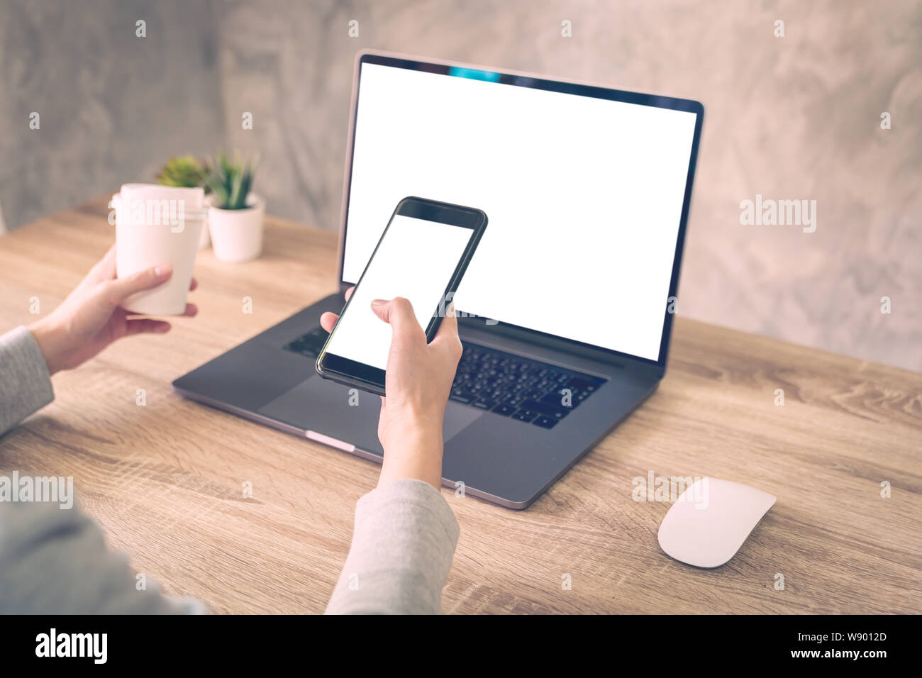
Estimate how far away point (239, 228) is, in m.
1.322
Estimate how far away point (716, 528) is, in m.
0.758
